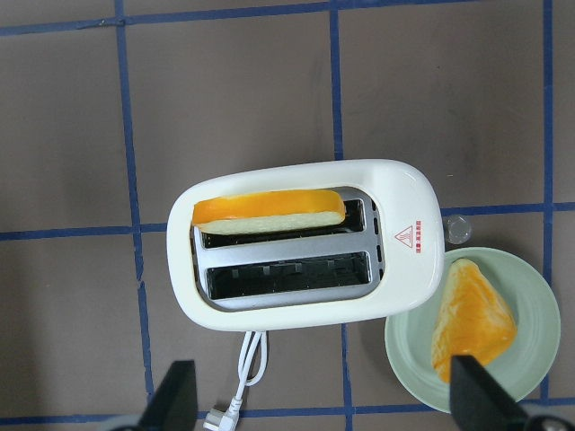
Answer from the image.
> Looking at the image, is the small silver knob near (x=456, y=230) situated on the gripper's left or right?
right
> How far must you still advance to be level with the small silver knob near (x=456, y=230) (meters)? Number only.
0.338
